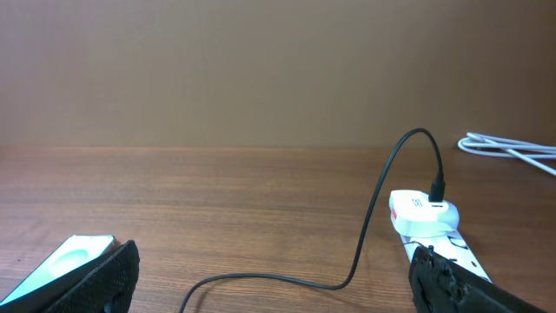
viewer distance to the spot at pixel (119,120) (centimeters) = 66
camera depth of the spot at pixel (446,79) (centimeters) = 55
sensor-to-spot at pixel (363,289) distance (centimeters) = 30
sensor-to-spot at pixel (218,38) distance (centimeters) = 56
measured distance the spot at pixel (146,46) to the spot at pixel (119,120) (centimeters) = 19
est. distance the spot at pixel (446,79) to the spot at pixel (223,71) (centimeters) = 45
